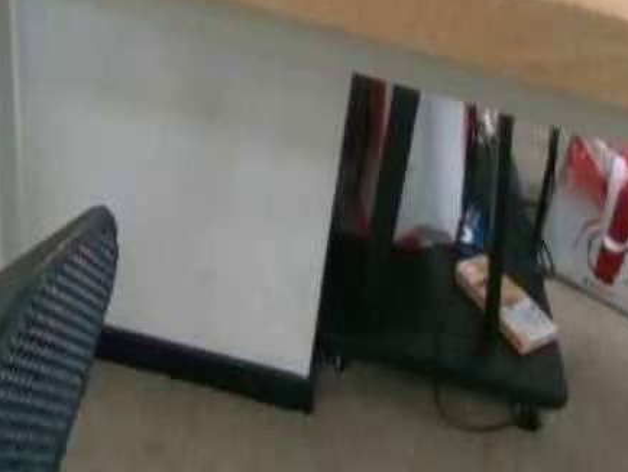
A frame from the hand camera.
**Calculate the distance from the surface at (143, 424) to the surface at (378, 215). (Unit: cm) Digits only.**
40.9

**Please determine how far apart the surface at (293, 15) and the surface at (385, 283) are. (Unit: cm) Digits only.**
104.3

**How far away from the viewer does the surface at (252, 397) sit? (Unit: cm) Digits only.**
109.5

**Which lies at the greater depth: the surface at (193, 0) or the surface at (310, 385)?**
surface at (310, 385)

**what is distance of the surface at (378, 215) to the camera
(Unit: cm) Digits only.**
108.5

